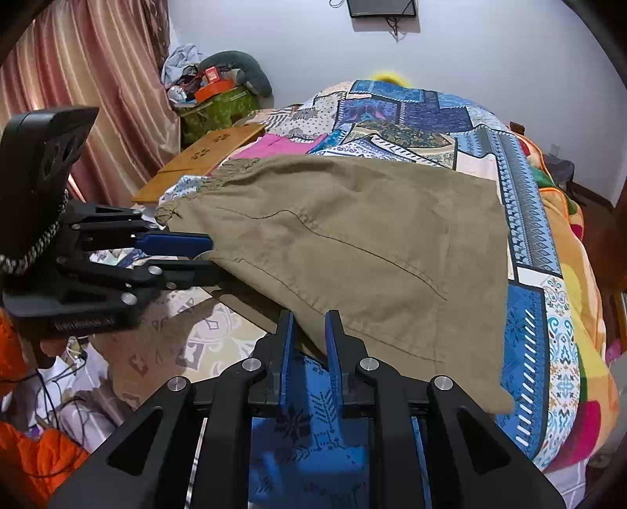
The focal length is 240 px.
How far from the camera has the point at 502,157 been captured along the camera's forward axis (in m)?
0.328

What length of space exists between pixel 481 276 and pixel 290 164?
0.749 feet

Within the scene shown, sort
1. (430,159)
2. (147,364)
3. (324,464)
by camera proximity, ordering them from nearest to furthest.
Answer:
(324,464) < (147,364) < (430,159)

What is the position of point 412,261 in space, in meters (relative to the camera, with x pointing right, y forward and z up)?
(0.081, 0.172, -0.001)

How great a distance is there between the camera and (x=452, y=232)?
0.210 metres

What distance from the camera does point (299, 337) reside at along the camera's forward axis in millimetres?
134

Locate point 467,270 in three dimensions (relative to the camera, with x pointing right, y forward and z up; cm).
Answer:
(14.4, 18.1, -1.0)

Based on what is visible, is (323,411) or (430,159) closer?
(323,411)

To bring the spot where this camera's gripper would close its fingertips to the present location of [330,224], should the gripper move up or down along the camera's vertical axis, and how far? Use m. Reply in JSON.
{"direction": "up", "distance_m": 0.065}

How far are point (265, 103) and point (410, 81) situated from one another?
1085 millimetres

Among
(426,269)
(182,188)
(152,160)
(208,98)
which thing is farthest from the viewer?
(152,160)

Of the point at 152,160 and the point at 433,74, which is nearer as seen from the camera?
the point at 433,74

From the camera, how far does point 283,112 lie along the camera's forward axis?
1.003 meters

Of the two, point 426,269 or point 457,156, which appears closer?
point 426,269

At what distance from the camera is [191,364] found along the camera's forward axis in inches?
4.94

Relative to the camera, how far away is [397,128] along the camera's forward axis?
1.345 ft

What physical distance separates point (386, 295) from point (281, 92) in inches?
72.91

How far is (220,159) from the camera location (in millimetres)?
687

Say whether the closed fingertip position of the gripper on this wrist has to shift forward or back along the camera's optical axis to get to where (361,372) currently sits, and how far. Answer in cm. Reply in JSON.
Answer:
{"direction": "back", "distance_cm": 5.7}

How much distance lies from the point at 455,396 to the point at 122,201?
1782 millimetres

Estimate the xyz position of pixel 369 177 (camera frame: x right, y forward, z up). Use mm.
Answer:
(69, 245, 89)

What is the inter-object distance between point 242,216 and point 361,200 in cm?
11.1

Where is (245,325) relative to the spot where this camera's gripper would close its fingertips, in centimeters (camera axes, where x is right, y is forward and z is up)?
(-3.9, 1.5, -0.4)

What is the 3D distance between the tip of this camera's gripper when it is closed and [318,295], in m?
0.021

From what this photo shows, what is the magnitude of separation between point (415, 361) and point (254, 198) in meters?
0.197

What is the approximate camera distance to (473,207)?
23.8 cm

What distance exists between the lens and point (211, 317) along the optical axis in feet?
0.489
